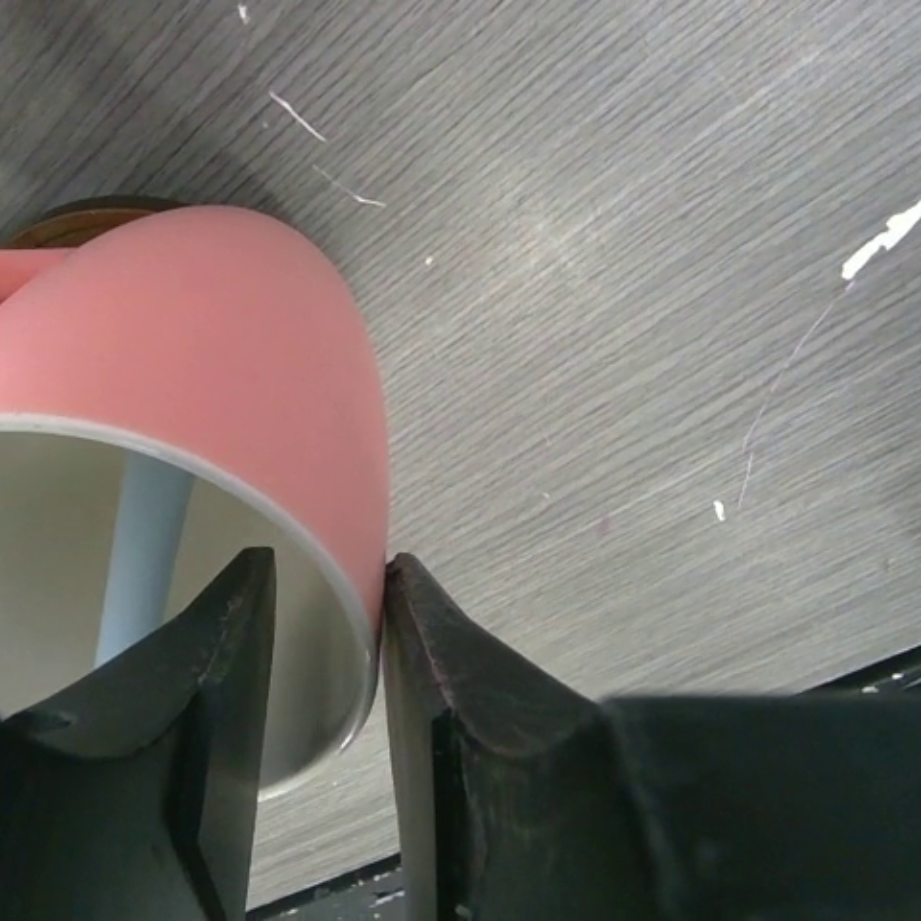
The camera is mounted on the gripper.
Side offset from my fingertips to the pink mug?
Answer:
22 millimeters left
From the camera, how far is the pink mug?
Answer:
~122 millimeters
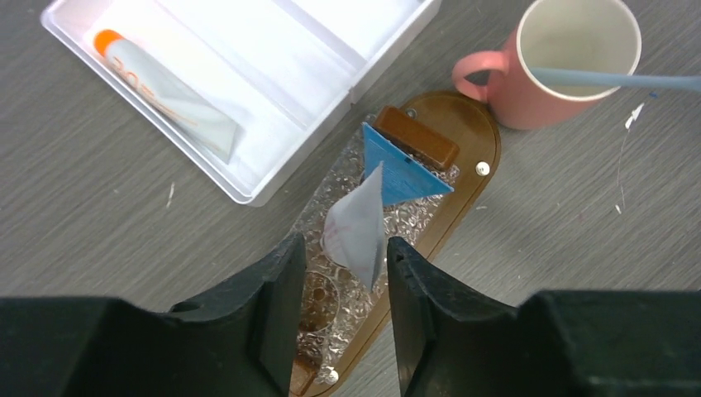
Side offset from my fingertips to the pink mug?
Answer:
177 millimeters right
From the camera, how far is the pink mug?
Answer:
~270 millimeters
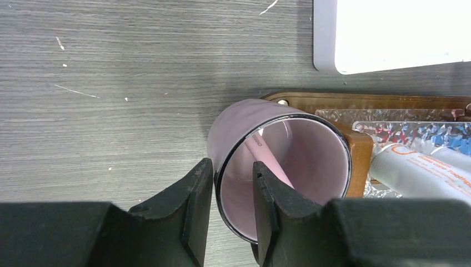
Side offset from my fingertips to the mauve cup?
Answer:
57 millimeters right
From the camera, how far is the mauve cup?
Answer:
~183 millimeters
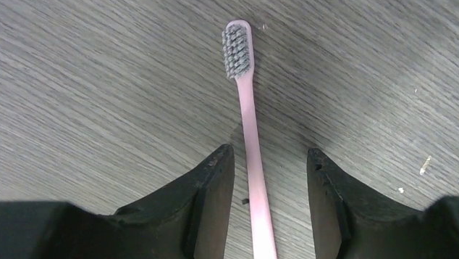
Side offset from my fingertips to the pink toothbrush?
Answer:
12 millimeters left
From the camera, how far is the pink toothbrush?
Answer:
~129 millimeters
